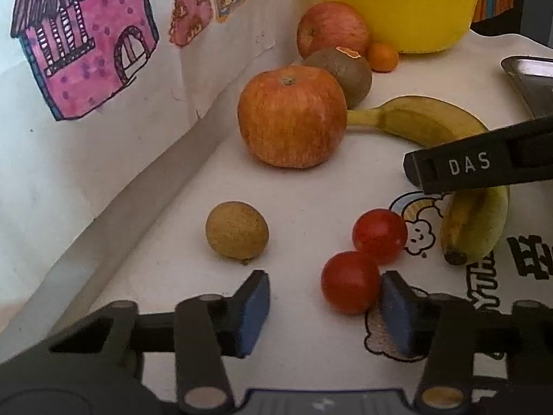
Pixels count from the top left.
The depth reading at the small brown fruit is 17 cm.
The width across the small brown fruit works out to 3 cm.
